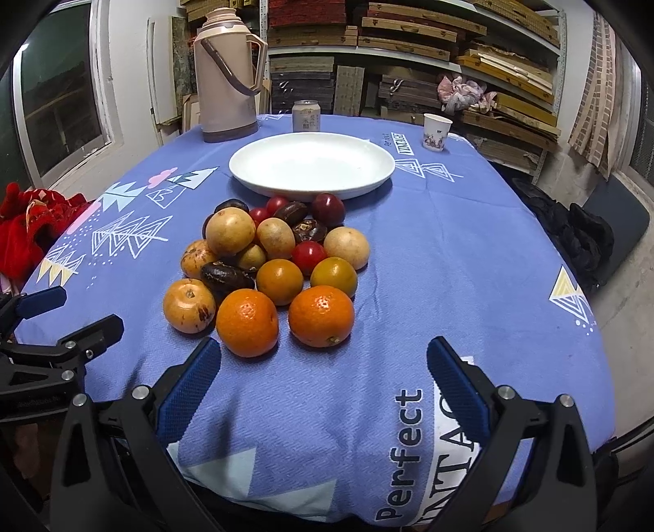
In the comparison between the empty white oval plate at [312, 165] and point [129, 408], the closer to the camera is point [129, 408].
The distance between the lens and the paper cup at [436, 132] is forty-nine centimetres.
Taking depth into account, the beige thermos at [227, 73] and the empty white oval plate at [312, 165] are thirty-four centimetres apart.
